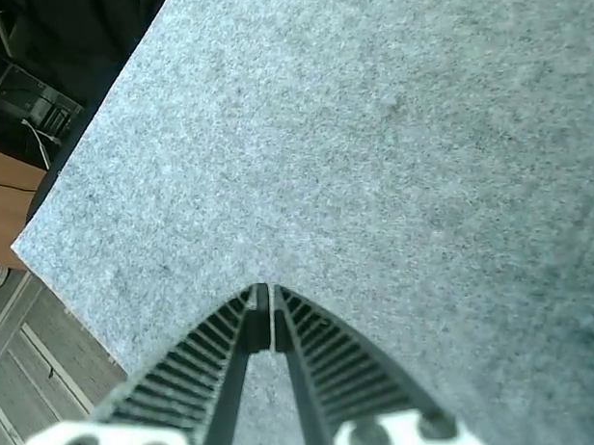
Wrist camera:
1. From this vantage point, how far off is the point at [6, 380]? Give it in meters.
1.245 meters
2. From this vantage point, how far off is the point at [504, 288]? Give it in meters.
0.233 meters
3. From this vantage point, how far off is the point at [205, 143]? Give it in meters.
0.337 meters
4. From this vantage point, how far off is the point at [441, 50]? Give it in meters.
0.279 meters
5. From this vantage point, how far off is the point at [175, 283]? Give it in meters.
0.317 meters
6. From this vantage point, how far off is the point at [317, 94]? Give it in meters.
0.307 meters
